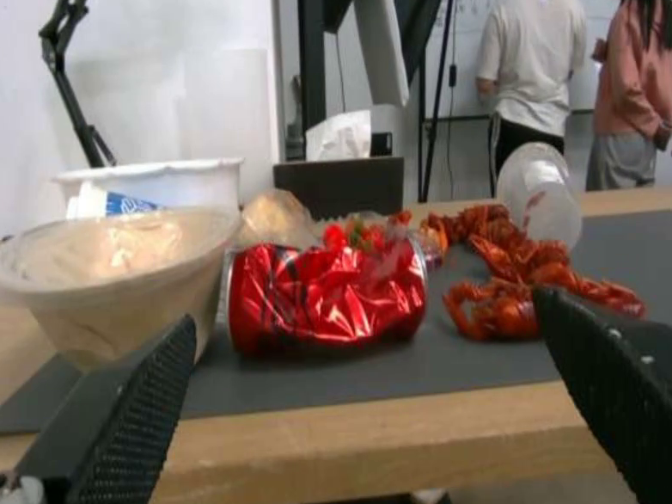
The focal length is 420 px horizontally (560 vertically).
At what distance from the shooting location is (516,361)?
0.26 metres

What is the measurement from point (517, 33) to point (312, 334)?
82.56 inches

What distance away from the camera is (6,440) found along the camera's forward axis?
0.21 metres

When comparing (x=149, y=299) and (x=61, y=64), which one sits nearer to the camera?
(x=149, y=299)

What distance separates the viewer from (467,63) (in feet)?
8.30

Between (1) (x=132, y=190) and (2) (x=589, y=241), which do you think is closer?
(1) (x=132, y=190)

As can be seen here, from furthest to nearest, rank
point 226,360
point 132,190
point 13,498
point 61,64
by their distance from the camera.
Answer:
point 61,64 → point 132,190 → point 226,360 → point 13,498

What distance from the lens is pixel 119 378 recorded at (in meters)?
0.09

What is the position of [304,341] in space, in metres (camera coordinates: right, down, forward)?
(-0.019, 0.041, 0.255)

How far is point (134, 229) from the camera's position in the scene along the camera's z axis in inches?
13.94

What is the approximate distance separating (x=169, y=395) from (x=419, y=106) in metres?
2.58

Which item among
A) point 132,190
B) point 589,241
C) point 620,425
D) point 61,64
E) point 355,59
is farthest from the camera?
point 355,59

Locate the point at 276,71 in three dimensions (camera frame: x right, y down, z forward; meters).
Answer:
(-0.111, -0.252, 0.797)

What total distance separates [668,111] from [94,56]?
2.36 metres

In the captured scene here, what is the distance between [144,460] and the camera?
0.09m

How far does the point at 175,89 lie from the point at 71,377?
23.46 inches

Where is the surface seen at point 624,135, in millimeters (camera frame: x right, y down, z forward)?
(1397, -421, 2063)

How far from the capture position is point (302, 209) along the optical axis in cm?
54.5

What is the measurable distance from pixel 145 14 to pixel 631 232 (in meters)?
0.80

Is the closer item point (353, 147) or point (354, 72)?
point (353, 147)

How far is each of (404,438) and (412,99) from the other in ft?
8.79

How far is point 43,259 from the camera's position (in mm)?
270

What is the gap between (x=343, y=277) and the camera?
0.29m
